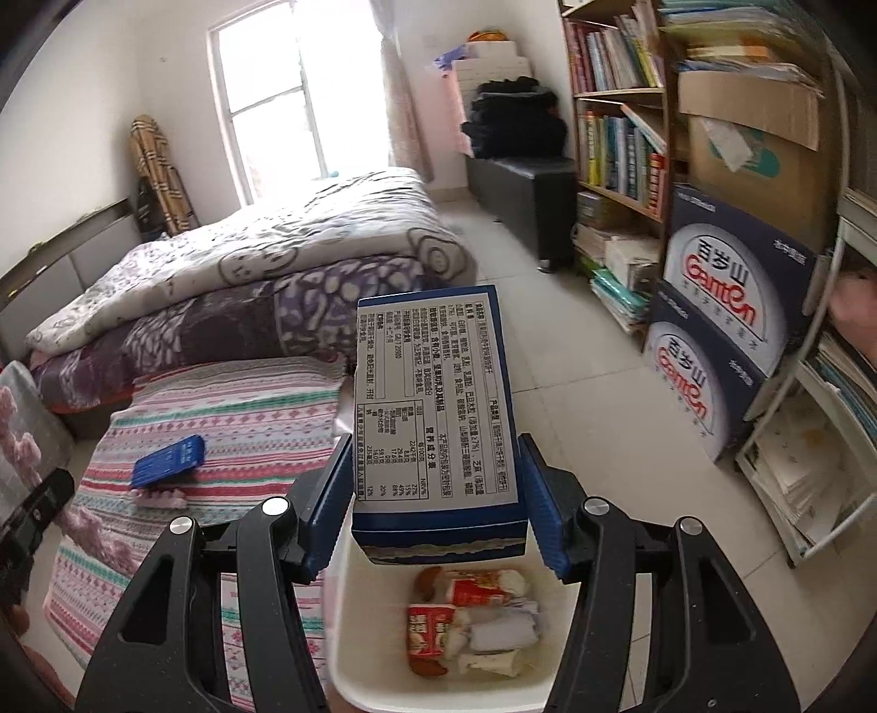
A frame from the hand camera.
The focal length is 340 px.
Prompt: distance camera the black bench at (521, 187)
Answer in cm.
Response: 111.6 centimetres

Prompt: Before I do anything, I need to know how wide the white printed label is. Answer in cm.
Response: 5.2 centimetres

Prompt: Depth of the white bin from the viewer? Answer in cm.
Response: 23.7 centimetres

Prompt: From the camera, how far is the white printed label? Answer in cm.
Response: 11.5 centimetres

